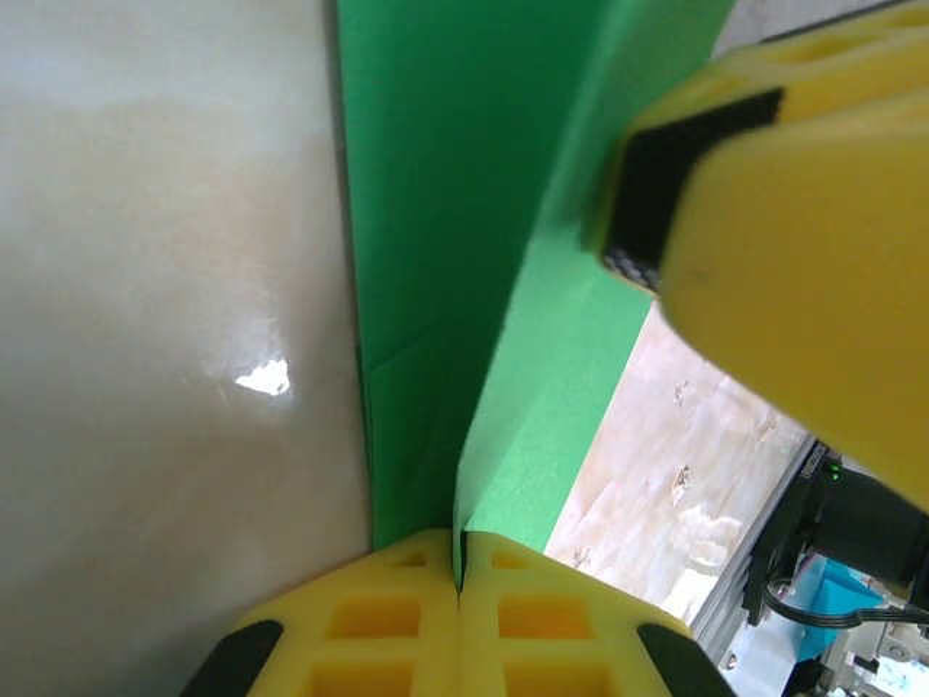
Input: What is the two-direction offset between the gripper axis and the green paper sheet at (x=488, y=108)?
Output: right: 3 mm, up: 69 mm
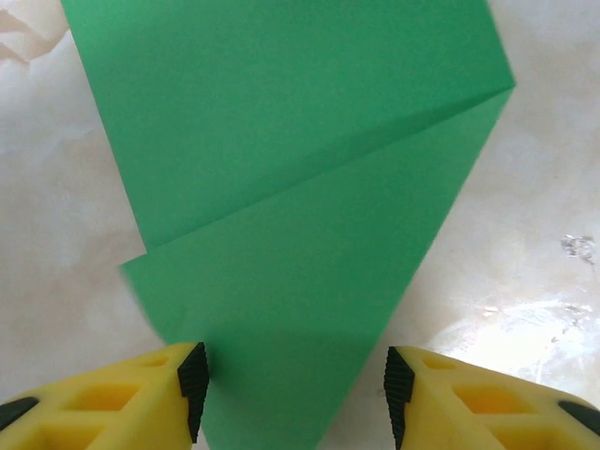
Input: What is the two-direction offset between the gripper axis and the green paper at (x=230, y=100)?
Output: left: 21 mm, up: 58 mm
